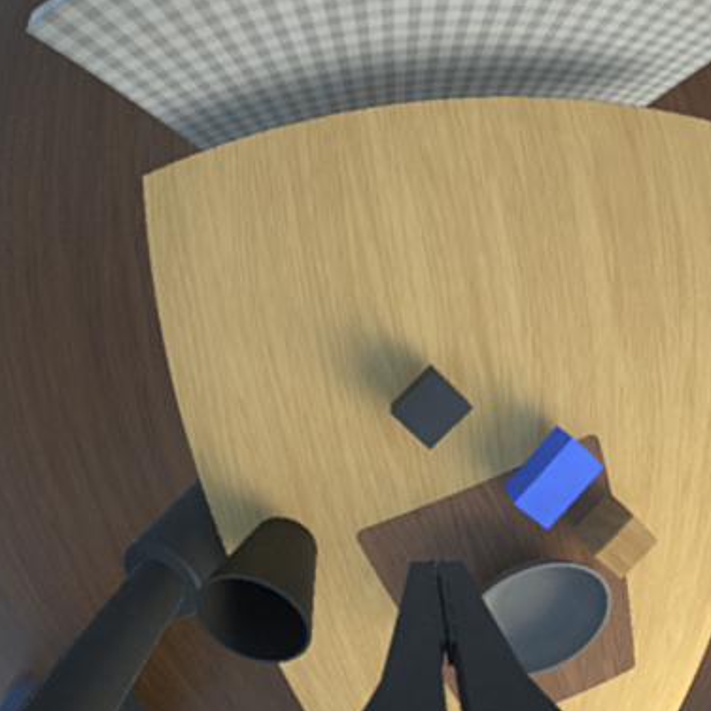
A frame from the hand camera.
Input: How far away does the cube near column 615, row 536 sit from the point where this was shot?
Output: Approximately 275 millimeters.
Input: Which way is the cube near column 615, row 536, left or right of the gripper jaws?
Output: Right for the cube near column 615, row 536.
Input: Tell me the sideways offset of the bowl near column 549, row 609 relative to the end effector.
Output: Around 132 millimeters to the right.
Input: Give me the fingertip distance to the cup.
Output: The gap is 240 millimeters.
Input: how far till the fingertips are even with the block near column 430, row 407
Output: It's 167 millimeters.
Input: How far sideways must you move the gripper to be aligned with the surface at column 405, row 216?
Output: It's 5 millimeters to the left.
Input: Determine how far the end effector tips are from the block near column 553, row 477.
Output: I estimate 197 millimeters.
Input: Relative to my gripper, is the surface at column 352, row 182 on the left or the right?
Output: left
